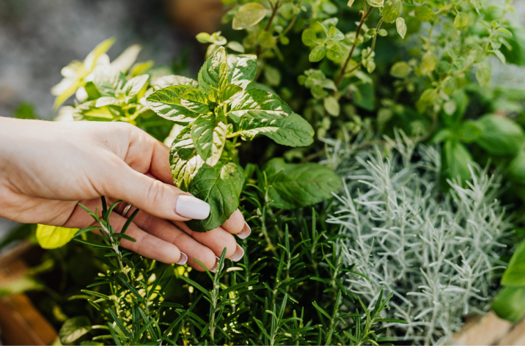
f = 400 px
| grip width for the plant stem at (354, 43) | 0.1 inches |
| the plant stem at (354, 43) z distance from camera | 11.3 inches |
